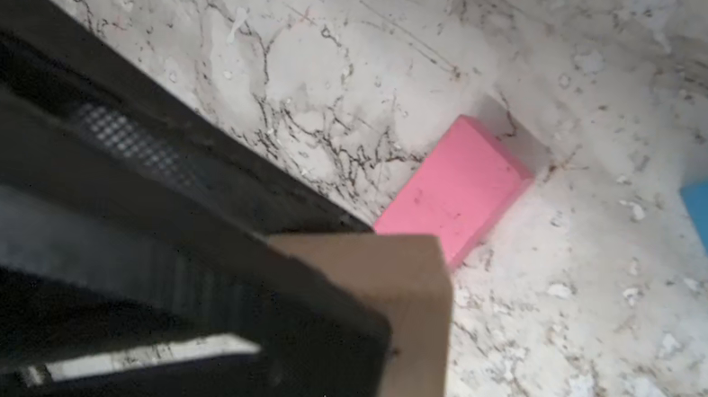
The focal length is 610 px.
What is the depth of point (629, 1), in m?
0.18
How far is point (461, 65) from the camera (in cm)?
21.3
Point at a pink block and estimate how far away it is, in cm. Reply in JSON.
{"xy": [468, 182], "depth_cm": 19.4}
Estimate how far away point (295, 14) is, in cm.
25.1
